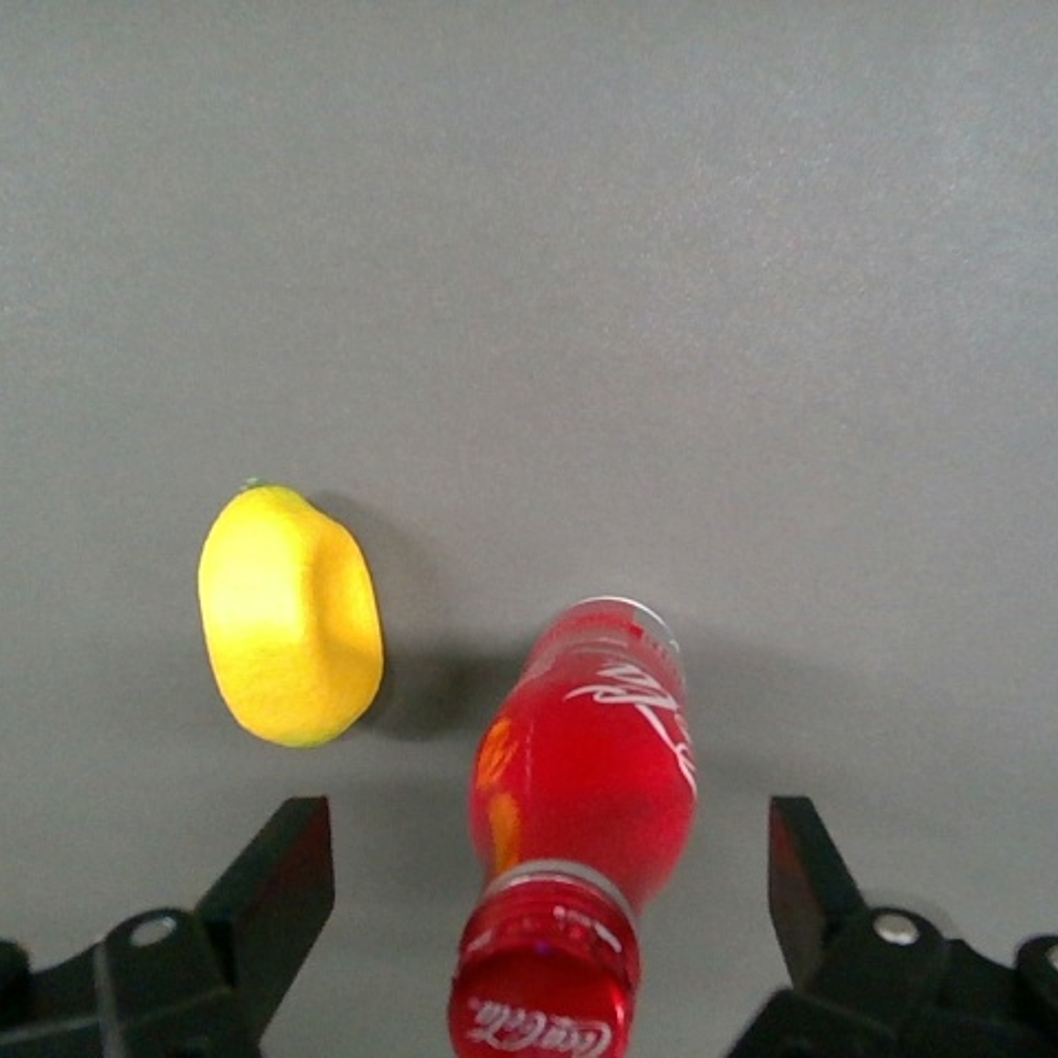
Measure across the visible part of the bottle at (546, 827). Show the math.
Real span ~ 4.0 cm
Edge pixels: (470, 820), (685, 842)
Span in the image = sqrt((685 - 470)**2 + (842 - 820)**2) = 216 px
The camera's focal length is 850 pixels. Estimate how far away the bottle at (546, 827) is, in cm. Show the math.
Distance = focal length * real span / span in the image = 850 * 4.0 / 216 = 15.7 cm
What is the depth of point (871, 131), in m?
0.273
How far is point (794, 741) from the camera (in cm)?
29.4
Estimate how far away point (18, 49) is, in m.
0.282
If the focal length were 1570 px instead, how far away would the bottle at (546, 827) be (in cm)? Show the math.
Distance = focal length * real span / span in the image = 1570 * 4.0 / 216 = 29.1 cm
